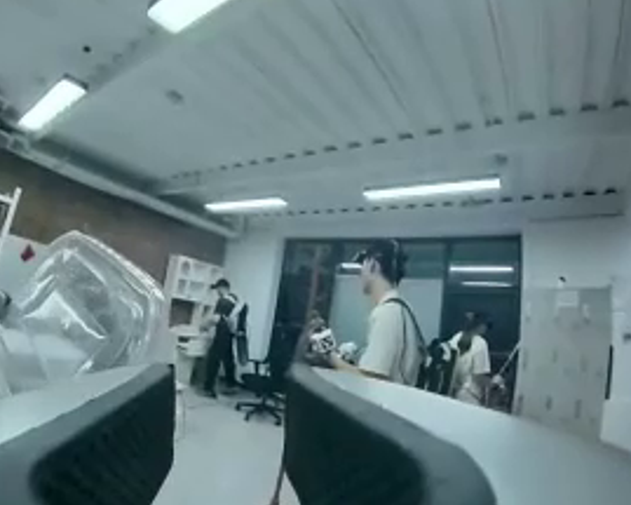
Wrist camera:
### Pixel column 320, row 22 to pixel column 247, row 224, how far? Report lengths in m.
4.25 m

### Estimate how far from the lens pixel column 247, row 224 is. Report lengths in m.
5.81 m

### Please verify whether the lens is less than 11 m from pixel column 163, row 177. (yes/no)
Yes

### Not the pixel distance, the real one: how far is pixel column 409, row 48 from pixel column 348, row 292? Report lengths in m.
4.00 m

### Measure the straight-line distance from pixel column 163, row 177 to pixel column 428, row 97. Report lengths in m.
3.70 m

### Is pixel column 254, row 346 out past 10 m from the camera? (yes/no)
No

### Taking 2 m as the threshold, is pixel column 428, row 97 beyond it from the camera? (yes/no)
Yes

